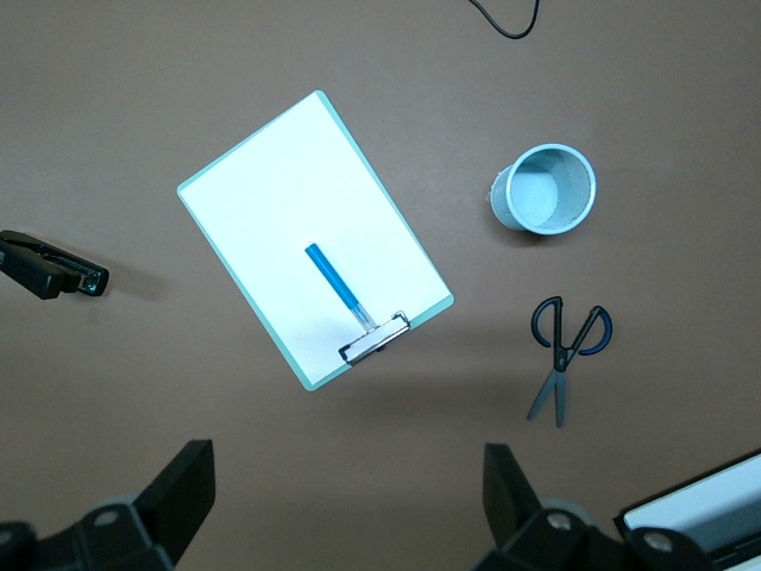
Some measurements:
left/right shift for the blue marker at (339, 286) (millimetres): 39 left
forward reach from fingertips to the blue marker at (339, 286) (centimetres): 40
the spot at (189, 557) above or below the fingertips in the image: below
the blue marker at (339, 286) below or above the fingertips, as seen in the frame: above
